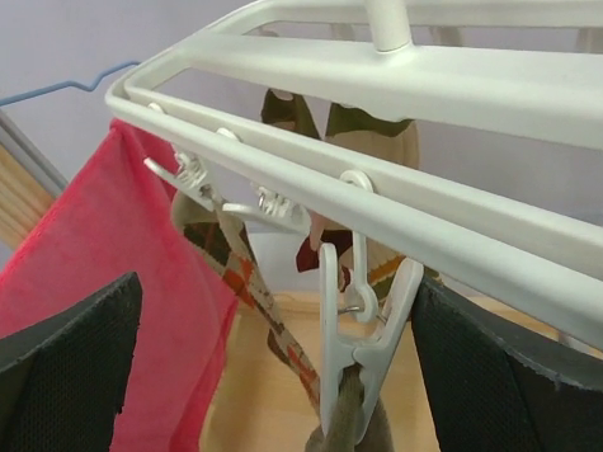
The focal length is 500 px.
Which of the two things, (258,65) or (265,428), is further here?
(265,428)

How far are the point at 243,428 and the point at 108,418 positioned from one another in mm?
515

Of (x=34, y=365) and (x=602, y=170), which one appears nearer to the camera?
(x=34, y=365)

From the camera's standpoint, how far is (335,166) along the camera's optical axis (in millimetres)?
147

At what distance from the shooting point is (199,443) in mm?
598

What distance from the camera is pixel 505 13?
0.654ft

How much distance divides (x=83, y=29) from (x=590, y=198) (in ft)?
2.11

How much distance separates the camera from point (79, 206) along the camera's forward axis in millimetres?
380

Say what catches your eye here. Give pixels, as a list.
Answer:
- clip (362, 344)

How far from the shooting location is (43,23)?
54.0 cm

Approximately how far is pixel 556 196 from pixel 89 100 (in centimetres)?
61.6

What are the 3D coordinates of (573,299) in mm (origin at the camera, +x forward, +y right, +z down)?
(94, 50, 13)

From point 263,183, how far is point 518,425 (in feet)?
0.34

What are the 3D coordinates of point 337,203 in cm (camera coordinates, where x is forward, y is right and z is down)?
(13.5, 0.9, -0.6)

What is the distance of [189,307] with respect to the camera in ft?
1.71

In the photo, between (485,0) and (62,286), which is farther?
(62,286)

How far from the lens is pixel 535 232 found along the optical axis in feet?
0.35

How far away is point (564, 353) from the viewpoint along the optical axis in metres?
0.09
